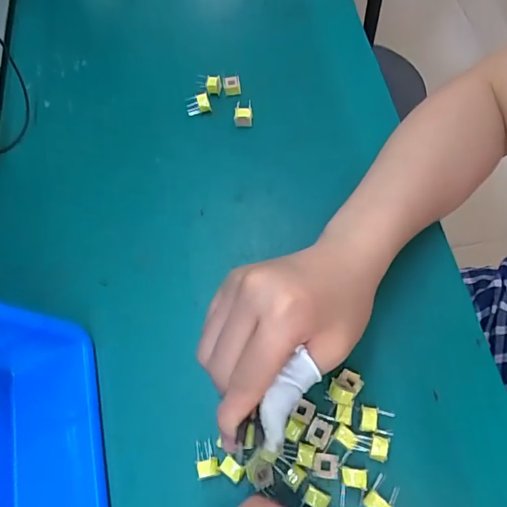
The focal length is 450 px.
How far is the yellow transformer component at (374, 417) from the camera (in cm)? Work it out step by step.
Endpoints: (360, 417), (394, 417)
Actual span ~ 2.3 cm
Apparent span = 394 - 360 = 34 px
Depth = focal length * actual span / apparent span = 450 * 2.3 / 34 = 30.4 cm
